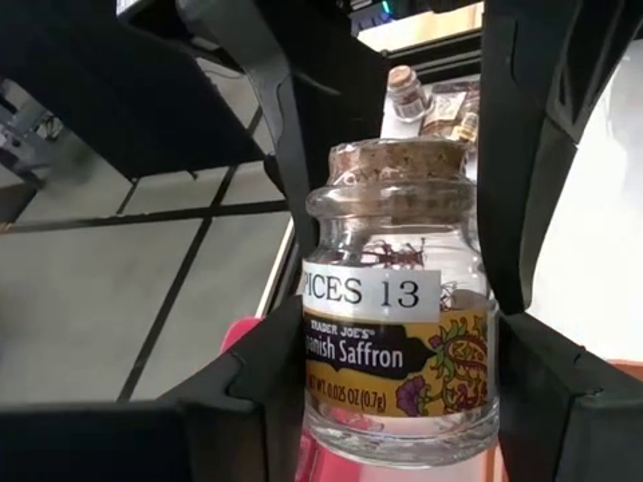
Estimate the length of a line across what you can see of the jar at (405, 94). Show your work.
Actual size ≈ 6.7 cm
Opposite edges: (392, 68), (418, 120)
Apparent size = √((418 - 392)² + (120 - 68)²) = 58 px
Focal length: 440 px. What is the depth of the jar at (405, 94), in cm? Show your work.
Distance = focal length × actual size / apparent size = 440 × 6.7 / 58 = 50.8 cm
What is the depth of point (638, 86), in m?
0.413
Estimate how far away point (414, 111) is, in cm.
51.8
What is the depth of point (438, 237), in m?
0.075
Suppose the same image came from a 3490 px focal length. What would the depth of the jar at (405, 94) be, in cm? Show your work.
Distance = focal length × actual size / apparent size = 3490 × 6.7 / 58 = 403.2 cm
